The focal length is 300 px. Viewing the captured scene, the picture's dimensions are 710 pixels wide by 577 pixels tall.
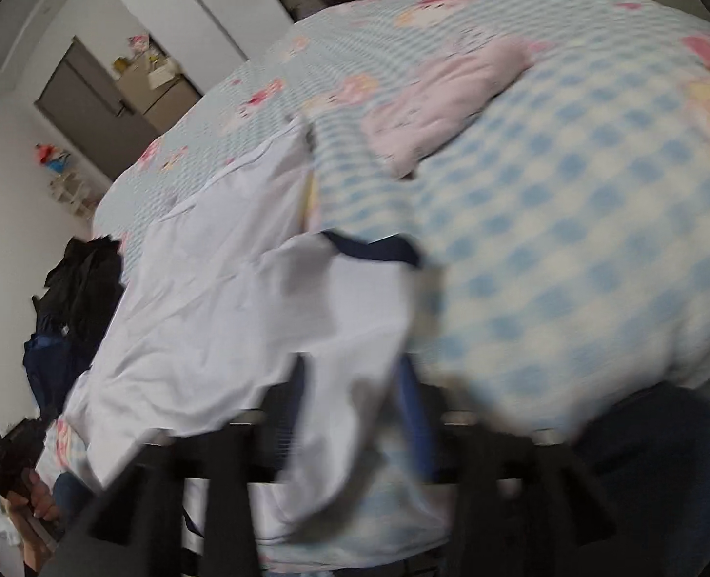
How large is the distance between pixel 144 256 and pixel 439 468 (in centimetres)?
43.5

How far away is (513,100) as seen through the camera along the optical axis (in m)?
0.152

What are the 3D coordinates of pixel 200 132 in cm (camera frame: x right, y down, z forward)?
(-36.3, -36.5, 56.9)

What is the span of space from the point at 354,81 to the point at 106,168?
298.7cm

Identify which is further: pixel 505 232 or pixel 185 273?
pixel 185 273

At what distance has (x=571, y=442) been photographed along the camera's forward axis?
0.100 m

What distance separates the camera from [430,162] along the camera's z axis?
20.1 centimetres

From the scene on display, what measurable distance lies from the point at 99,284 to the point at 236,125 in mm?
387

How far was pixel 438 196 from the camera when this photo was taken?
7.06 inches

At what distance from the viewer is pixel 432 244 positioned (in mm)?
166

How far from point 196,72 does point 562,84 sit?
2.129 meters

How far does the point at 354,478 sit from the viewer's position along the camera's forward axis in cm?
12.4

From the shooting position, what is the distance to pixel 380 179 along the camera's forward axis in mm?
227

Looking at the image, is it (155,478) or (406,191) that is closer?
(155,478)

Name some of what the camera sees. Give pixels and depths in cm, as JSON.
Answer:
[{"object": "pink folded cloth", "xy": [445, 104], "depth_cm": 20.7}]

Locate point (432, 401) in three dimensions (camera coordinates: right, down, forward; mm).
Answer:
(24, 35, 86)

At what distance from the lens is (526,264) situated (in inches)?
4.77

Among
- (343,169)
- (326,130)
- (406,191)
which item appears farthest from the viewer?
(326,130)
